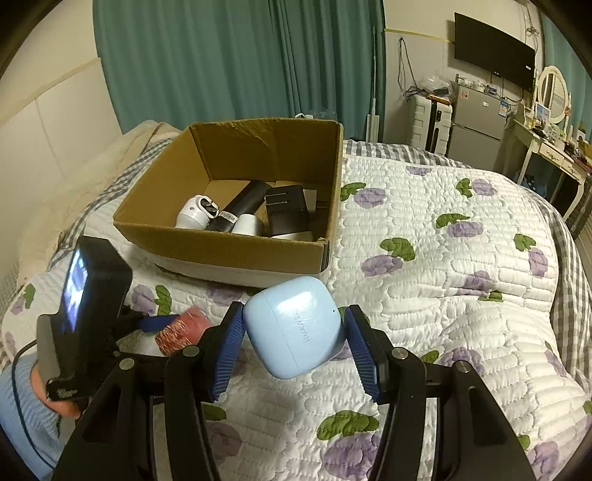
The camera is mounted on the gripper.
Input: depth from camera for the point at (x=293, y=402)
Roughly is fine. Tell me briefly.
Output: Around 6 inches.
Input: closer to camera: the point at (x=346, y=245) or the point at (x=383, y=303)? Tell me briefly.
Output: The point at (x=383, y=303) is nearer.
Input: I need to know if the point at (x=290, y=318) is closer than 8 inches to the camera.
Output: Yes
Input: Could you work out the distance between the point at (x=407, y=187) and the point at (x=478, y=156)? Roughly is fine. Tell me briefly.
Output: About 59 inches, straight-line.
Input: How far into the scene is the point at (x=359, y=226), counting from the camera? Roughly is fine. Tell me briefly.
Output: Approximately 11 inches.
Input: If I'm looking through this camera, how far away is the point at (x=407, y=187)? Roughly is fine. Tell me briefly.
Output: Approximately 12 inches.
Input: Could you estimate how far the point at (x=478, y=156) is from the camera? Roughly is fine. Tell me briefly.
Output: Around 44 inches.
